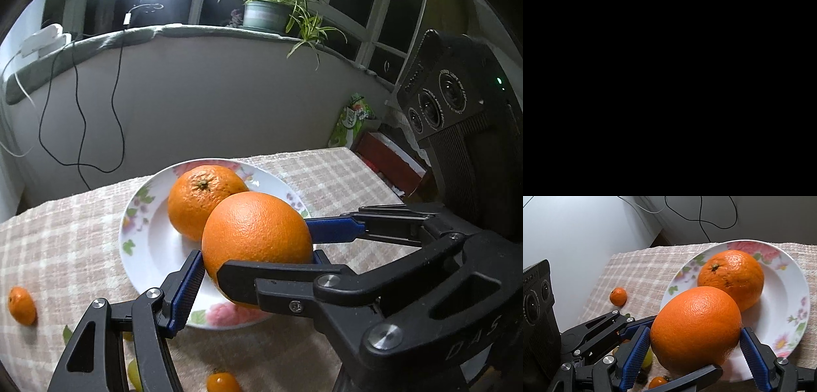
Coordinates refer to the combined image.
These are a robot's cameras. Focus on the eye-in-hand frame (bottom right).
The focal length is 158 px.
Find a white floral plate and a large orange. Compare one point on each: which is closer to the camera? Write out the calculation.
White floral plate: at (791, 290), depth ≈ 14.6 cm
Large orange: at (696, 327), depth ≈ 9.4 cm
Compare the depths: 9.4 < 14.6
Closer: large orange
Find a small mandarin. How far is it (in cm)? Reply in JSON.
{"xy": [618, 296], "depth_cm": 29.9}
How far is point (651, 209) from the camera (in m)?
0.626
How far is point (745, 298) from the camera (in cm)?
14.6
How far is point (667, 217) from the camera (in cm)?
63.6
